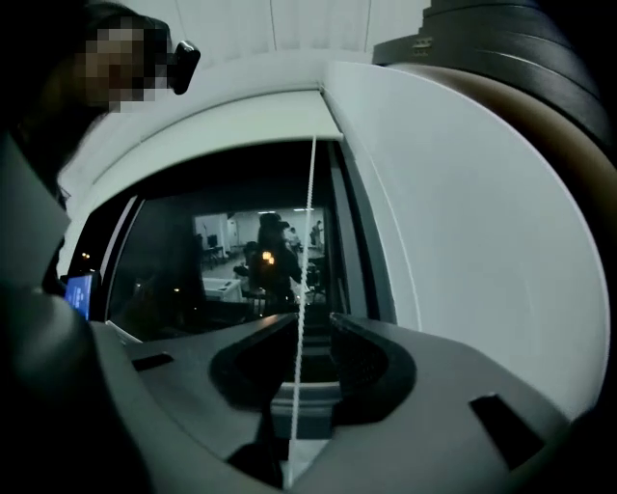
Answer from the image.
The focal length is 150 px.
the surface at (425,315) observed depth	5.6 in
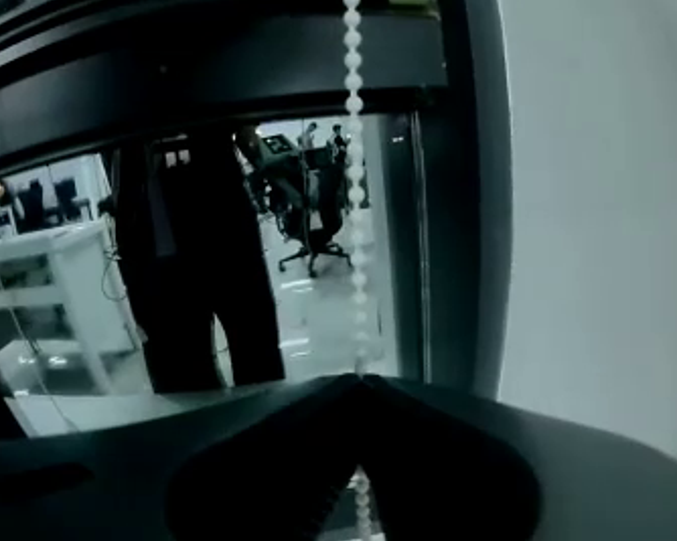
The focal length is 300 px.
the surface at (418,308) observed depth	15.8 in
